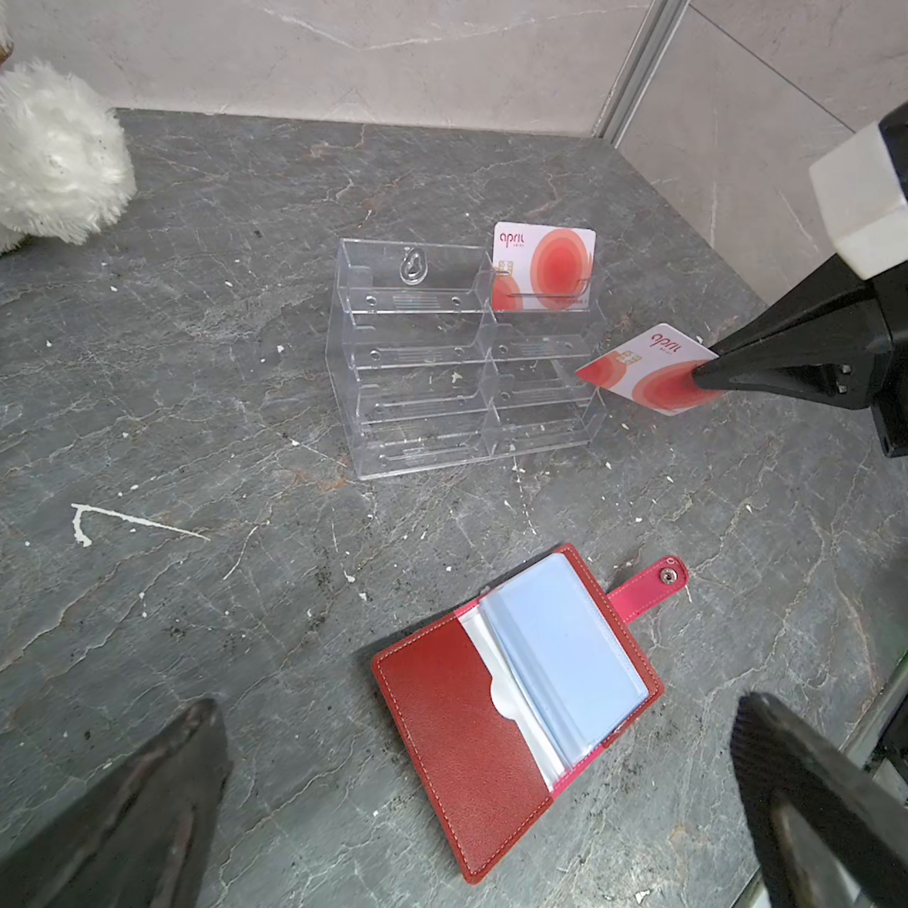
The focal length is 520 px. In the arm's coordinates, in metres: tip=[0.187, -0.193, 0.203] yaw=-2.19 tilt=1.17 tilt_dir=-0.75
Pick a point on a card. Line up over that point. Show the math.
Card: at (631, 363)
Going straight down, the gripper lands at: (351, 830)
Offset right in the image: about 0.092 m
Offset up in the image: about 0.167 m
Image right, in the arm's axes = (cos(yaw), sin(yaw)) = (cos(-2.19), sin(-2.19)) = (-0.580, -0.814)
Image up, in the arm's axes = (-sin(yaw), cos(yaw)) = (0.814, -0.580)
Move = offset right * image right + offset up * image up = 0.092 * (-0.580, -0.814) + 0.167 * (0.814, -0.580) = (0.083, -0.172) m
New position = tip + move = (0.187, -0.193) + (0.083, -0.172) = (0.270, -0.365) m
Distance to move = sqrt(0.083^2 + (-0.172)^2) = 0.191 m
Lined up before the move (within 0.02 m)? 0.191 >= 0.02, so no
